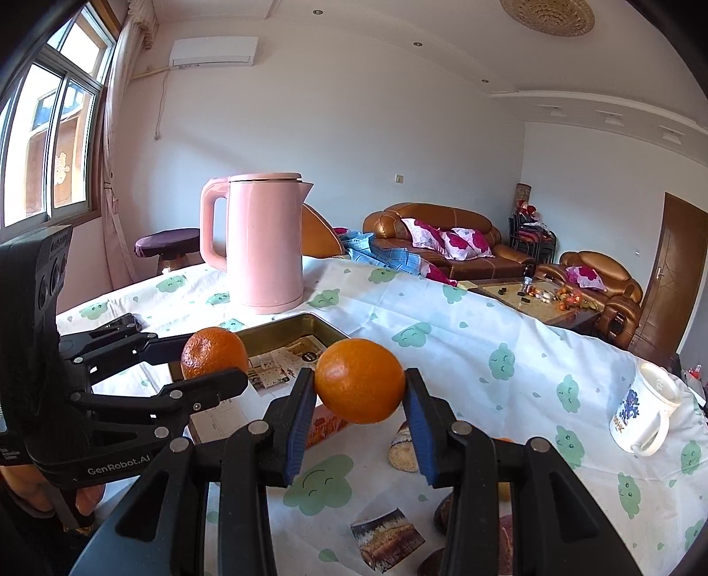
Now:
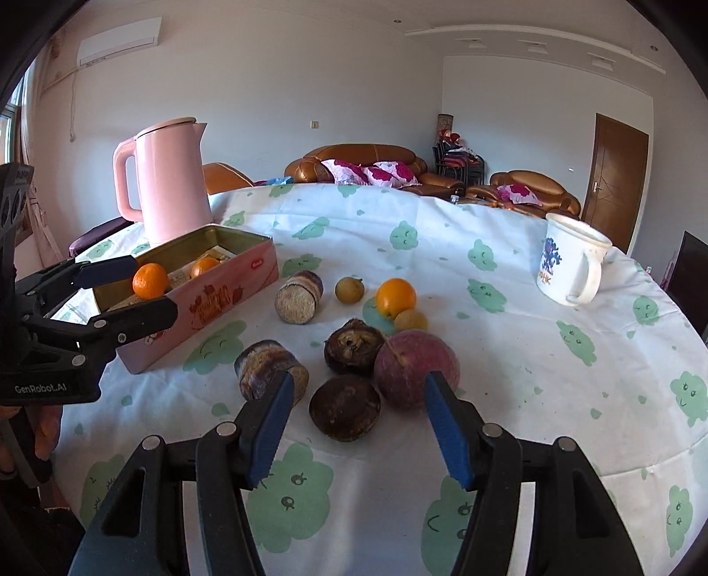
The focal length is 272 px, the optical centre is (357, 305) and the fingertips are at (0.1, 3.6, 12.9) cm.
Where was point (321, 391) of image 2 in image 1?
[431, 558]
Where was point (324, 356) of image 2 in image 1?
[433, 518]
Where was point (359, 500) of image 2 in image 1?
out of view
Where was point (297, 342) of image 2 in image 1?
[406, 494]
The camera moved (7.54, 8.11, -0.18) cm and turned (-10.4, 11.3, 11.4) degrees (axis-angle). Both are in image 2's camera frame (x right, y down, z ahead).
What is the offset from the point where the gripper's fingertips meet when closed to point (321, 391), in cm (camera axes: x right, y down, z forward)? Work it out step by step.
Same point in image 1: (431, 558)
Lens distortion: too large to triangulate
Depth ~ 15.0 cm
Right of the camera ~ -2.1 cm
Down from the camera ~ 5.0 cm
Offset = (right, down, depth) - fingertips = (-2.1, 5.0, 15.0) - (0.1, 3.6, 12.9) = (-2.2, 1.4, 2.1) cm
Would closing now pinch that exact spot? no
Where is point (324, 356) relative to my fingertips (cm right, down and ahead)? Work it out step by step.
Same point in image 1: (433, 518)
Lens distortion: too large to triangulate
Depth ~ 18.7 cm
Right of the camera = (x - centre x) * depth / focal length = (324 - 357) * 18.7 / 272 = -2.3 cm
Down from the camera = (y - centre y) * depth / focal length = (356 - 305) * 18.7 / 272 = 3.5 cm
Offset = (right, down, depth) - fingertips = (-2.3, 3.5, 18.7) - (0.1, 3.6, 12.9) = (-2.4, -0.1, 5.8) cm
Would closing now pinch that exact spot? no
